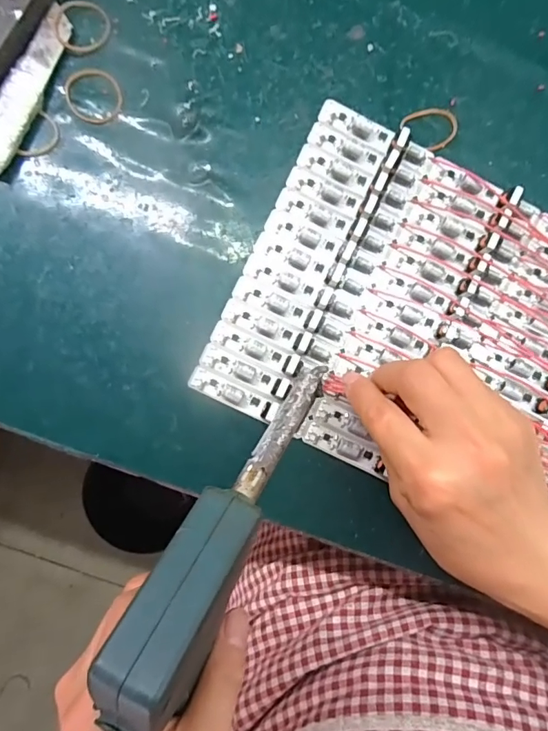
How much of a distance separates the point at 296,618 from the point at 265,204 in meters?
0.313

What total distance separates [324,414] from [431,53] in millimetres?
233

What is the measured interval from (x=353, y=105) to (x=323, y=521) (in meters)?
0.255

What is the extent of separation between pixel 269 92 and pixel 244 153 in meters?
0.040

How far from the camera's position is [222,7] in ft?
1.006

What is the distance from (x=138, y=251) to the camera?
0.291 m

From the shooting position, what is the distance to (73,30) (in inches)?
11.74

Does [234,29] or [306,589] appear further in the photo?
[306,589]

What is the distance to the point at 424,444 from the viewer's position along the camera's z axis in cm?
20.7

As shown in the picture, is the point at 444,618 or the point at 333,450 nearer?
the point at 333,450

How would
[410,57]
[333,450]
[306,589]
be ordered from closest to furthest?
[333,450], [410,57], [306,589]

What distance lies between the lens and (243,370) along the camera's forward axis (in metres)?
0.278

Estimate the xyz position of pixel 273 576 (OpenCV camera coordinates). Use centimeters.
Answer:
(0.0, 18.1, 39.1)

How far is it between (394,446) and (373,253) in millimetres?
132

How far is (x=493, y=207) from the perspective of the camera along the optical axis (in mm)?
297

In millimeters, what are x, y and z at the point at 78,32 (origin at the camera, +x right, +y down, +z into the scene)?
(-114, -193, 299)

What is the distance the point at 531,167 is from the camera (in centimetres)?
31.0

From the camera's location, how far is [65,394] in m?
0.279

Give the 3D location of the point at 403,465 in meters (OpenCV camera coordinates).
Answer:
(0.058, 0.045, 0.209)

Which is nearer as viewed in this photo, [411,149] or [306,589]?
[411,149]

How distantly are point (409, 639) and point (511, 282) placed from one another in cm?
25.6

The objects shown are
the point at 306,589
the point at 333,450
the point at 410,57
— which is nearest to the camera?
the point at 333,450

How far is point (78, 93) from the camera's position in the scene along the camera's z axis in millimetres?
297
